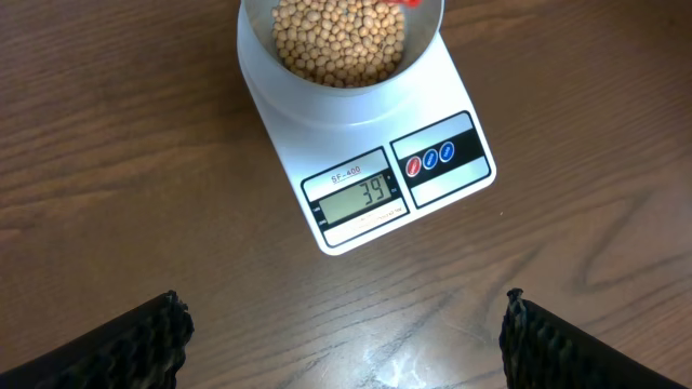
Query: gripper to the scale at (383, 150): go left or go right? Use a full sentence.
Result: To bring the tool in line with the scale at (383, 150), nudge it right.
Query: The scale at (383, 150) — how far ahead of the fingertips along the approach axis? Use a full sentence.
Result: Counting only the direction the gripper points, the scale at (383, 150) is ahead of the jaw tips by 7 in.
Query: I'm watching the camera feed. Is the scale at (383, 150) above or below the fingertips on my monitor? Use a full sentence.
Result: In the image, the scale at (383, 150) is above the fingertips.
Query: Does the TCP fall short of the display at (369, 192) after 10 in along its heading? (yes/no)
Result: no
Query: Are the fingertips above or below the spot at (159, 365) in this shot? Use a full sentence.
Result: In the shot, the fingertips are above the spot at (159, 365).
